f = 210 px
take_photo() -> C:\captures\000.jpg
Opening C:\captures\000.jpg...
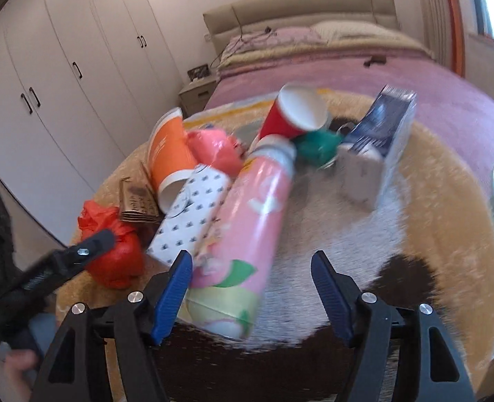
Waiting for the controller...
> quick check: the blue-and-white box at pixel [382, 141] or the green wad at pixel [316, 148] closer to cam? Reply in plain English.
The closer one is the blue-and-white box.
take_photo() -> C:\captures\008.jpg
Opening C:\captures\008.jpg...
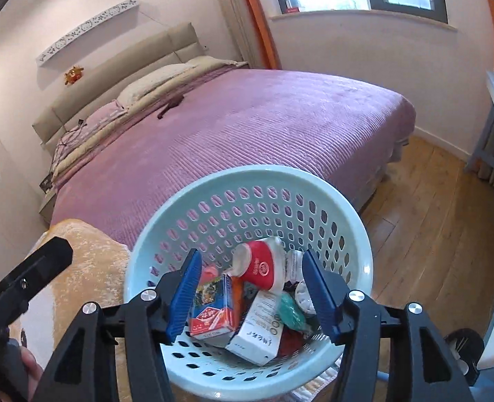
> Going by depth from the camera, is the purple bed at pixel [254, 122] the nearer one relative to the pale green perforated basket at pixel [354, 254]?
No
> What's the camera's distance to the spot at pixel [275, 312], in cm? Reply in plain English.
25.0 centimeters or so.
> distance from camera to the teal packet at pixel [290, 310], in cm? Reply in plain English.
Roughly 23.7 centimeters.
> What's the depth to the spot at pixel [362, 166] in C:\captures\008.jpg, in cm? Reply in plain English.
Roughly 59.1 centimeters.
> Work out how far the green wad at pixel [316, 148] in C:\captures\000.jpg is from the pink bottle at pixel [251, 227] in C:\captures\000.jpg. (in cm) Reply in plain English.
11.0 centimeters
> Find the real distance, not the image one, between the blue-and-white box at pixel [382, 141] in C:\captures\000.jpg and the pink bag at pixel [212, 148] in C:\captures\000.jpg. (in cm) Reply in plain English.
My estimate is 15.1 centimeters.
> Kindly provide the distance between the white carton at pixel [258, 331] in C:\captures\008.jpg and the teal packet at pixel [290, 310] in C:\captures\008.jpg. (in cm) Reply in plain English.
I get 5.0 centimeters.
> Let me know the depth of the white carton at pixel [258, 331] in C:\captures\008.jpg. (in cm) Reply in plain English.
I'd estimate 21.7 centimeters.
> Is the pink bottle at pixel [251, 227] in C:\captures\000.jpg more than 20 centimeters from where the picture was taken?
No
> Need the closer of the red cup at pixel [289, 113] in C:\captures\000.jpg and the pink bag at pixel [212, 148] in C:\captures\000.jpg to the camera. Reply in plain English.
The red cup is nearer.
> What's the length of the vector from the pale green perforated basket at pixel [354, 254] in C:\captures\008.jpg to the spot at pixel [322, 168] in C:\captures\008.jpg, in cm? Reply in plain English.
Roughly 37.4 centimeters in a straight line.
